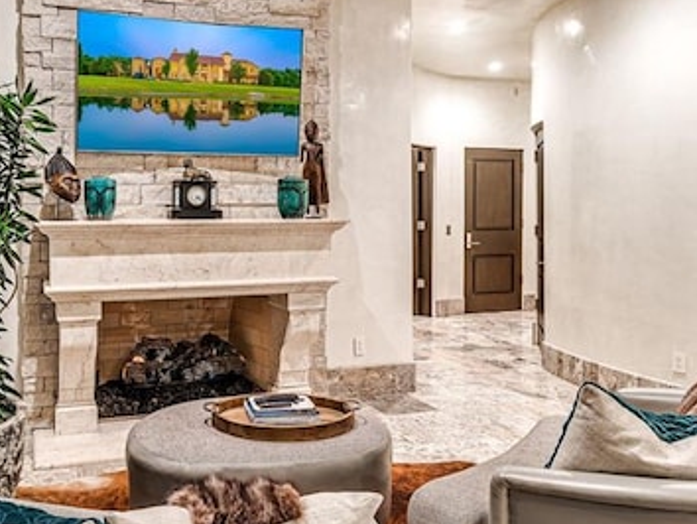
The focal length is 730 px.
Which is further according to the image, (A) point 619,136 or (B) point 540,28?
(B) point 540,28

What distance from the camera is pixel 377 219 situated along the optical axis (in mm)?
5116

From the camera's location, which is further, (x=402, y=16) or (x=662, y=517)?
(x=402, y=16)

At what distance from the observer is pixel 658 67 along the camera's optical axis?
5.00 metres

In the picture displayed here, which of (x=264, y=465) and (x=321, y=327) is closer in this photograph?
(x=264, y=465)

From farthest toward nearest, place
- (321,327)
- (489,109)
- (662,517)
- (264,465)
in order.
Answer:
(489,109)
(321,327)
(264,465)
(662,517)

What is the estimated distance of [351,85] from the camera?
497cm

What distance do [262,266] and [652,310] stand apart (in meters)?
2.60

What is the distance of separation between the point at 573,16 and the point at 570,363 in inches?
103

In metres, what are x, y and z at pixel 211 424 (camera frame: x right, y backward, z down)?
(-0.52, -2.69, 0.61)

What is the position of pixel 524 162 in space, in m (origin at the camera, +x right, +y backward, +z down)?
(2.20, -9.67, -1.28)

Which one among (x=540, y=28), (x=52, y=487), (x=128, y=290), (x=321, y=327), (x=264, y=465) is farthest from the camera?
(x=540, y=28)

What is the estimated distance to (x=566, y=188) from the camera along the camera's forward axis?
5.98 metres

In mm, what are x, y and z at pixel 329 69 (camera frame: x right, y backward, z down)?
(-136, -4875, -1290)

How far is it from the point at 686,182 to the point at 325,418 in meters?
3.24

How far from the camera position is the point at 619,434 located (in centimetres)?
176

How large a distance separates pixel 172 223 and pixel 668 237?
3.18 m

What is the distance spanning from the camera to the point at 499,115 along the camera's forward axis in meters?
9.45

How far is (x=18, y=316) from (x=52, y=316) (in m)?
0.19

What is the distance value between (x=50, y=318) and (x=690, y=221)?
157 inches

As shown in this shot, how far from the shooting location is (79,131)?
161 inches

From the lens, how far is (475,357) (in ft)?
21.7

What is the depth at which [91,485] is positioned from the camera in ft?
10.8
